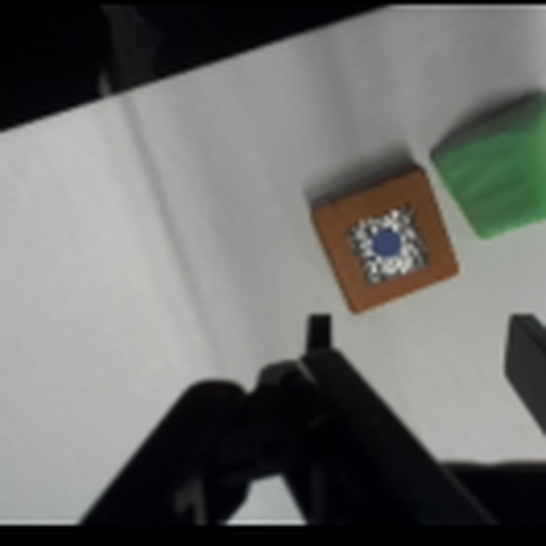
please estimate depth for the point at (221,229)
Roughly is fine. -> 41 cm.
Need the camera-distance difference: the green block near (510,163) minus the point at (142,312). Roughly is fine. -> -10 cm.
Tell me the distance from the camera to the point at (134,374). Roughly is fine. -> 45 cm.
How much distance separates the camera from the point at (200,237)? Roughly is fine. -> 42 cm.
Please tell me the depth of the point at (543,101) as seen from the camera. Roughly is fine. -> 34 cm.
